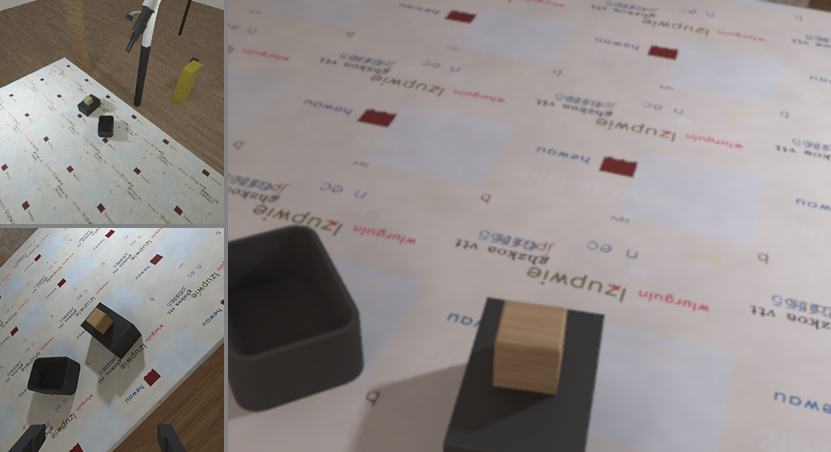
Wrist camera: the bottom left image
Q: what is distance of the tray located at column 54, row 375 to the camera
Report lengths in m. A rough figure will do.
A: 0.60
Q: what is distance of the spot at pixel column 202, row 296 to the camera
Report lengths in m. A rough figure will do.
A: 0.50
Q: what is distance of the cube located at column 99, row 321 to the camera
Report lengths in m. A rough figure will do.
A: 0.48
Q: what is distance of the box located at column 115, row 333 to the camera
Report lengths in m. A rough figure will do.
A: 0.49
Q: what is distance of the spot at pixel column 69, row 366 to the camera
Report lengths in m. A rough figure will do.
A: 0.53
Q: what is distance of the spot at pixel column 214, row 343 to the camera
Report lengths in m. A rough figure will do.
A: 0.44
